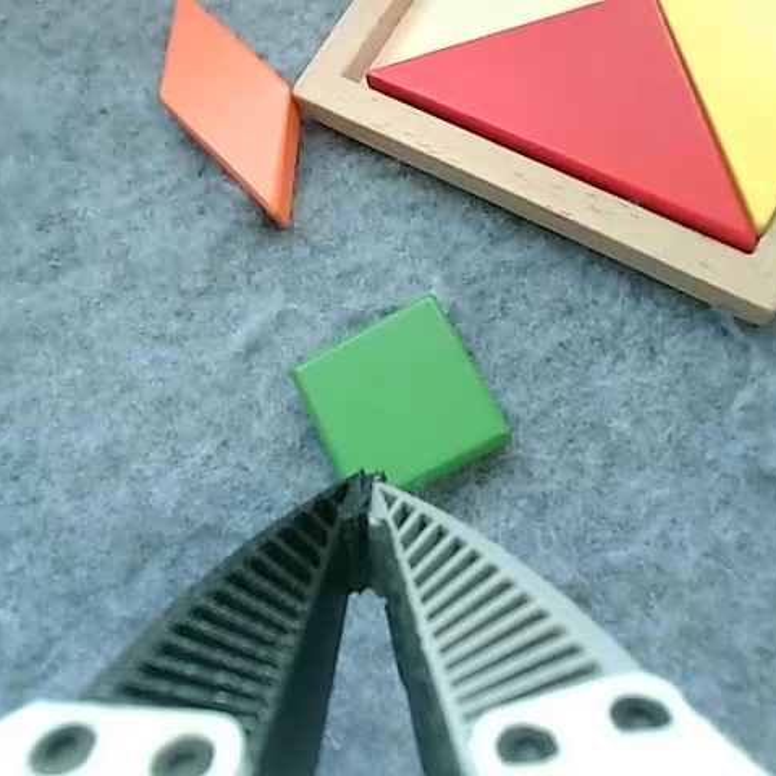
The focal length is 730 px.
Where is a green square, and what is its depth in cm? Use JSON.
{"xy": [403, 393], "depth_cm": 15.1}
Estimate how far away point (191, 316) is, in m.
0.175
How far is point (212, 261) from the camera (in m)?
0.178
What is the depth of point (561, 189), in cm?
15.9
